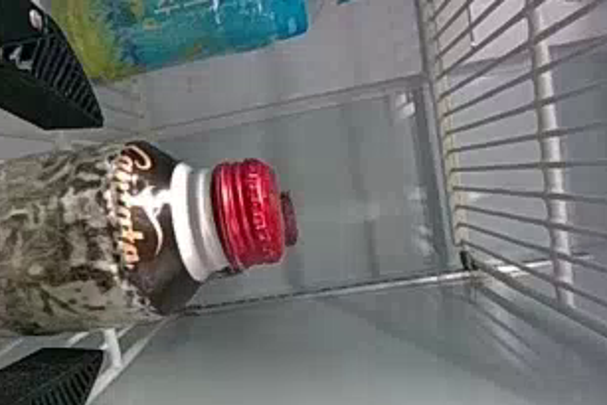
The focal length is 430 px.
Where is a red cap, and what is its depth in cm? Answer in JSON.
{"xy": [254, 210], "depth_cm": 14.3}
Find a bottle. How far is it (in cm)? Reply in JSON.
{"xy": [64, 242], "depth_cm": 13.1}
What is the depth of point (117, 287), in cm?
13.4
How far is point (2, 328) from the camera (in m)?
0.15
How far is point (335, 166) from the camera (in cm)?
43.4
